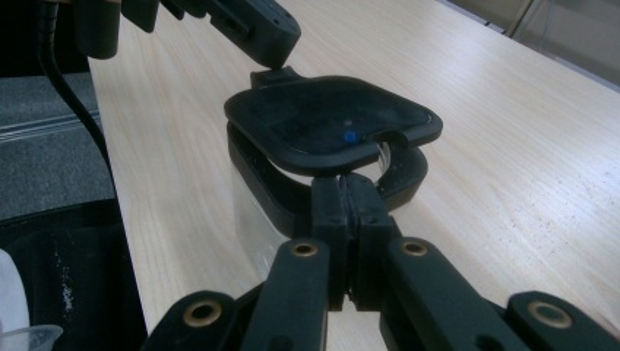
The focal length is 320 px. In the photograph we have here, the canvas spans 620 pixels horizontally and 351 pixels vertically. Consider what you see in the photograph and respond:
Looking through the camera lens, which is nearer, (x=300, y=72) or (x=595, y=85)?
(x=300, y=72)

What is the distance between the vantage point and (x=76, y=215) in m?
0.387

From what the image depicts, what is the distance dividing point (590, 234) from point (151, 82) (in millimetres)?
389

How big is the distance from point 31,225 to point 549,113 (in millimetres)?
613

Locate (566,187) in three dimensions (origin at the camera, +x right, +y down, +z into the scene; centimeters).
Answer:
(22.3, 1.0, 27.2)

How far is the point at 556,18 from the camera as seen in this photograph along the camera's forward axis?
125.6 cm

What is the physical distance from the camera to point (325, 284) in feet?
0.199

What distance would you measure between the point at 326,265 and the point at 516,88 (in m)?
0.428

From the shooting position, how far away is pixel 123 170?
224mm

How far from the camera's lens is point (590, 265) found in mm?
218

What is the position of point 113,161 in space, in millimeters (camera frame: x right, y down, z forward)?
(-142, -11, 229)

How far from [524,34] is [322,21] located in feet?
4.466

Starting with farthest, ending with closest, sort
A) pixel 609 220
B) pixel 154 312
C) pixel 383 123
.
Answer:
pixel 609 220 > pixel 154 312 > pixel 383 123

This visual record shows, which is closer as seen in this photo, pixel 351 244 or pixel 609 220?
pixel 351 244

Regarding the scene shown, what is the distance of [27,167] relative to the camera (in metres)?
0.978

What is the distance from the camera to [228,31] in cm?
15.5

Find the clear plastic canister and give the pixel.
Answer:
(253, 212)

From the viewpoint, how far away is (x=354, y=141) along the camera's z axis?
11.4cm
